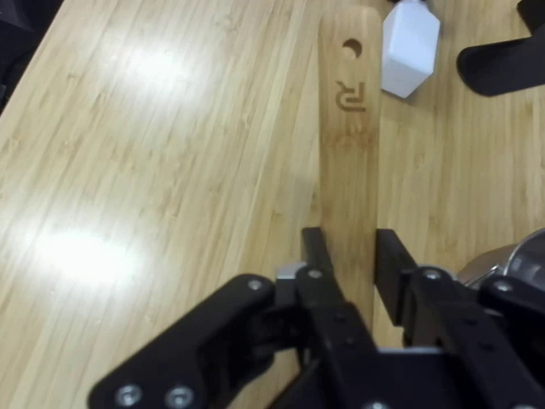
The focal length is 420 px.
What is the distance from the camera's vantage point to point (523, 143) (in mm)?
347

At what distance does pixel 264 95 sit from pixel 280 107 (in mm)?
14

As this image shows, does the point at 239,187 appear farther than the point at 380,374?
Yes

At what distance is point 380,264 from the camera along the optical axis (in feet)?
0.521

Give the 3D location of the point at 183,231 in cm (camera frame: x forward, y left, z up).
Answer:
(24.3, 5.2, -1.6)

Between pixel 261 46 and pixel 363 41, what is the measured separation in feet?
0.550

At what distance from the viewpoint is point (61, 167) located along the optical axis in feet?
0.772

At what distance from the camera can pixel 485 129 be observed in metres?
0.339

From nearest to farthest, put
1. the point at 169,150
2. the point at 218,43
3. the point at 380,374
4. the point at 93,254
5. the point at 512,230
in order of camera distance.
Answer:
the point at 380,374 → the point at 93,254 → the point at 169,150 → the point at 218,43 → the point at 512,230

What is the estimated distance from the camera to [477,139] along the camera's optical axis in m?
0.333

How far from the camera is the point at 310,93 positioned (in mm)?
299

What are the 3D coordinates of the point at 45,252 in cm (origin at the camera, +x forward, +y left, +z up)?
(22.0, 11.9, -2.5)

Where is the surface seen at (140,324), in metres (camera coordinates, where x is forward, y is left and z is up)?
(0.221, 0.070, -0.064)

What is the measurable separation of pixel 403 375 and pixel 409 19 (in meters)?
0.282

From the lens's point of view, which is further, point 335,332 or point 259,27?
point 259,27

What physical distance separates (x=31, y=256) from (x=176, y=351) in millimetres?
162

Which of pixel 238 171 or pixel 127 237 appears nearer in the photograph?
pixel 127 237

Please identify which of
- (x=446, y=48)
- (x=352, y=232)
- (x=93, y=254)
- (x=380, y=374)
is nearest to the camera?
(x=380, y=374)

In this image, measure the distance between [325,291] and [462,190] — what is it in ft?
0.779

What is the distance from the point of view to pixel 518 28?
0.394 metres

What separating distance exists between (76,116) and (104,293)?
0.346ft

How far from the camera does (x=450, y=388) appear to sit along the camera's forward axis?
84 mm

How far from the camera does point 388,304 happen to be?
14.9cm
